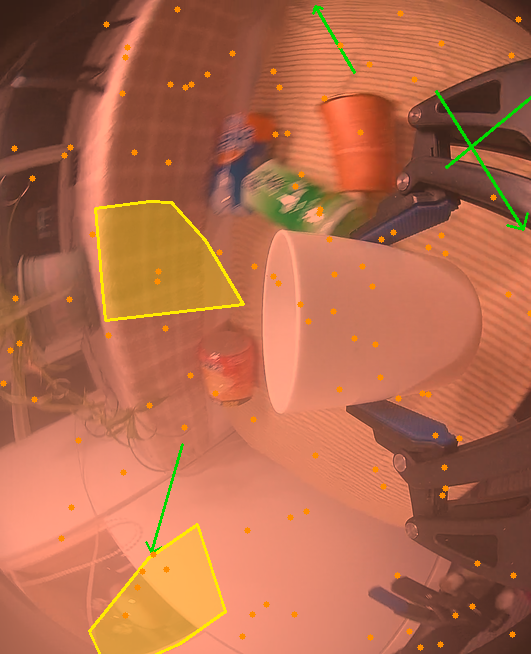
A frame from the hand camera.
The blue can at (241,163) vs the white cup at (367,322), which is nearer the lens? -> the white cup
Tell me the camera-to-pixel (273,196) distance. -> 22.4 cm
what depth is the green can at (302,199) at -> 20.8 cm
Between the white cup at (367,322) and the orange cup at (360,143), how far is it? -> 17.2 cm
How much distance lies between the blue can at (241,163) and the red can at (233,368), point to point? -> 28.1 cm
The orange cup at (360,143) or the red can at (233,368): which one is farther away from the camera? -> the red can
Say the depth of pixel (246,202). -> 25.9 cm
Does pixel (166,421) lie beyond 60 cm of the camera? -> no
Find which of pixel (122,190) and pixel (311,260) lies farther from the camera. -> pixel (122,190)
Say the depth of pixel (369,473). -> 34.0 cm
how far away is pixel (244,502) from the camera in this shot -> 43.6 cm
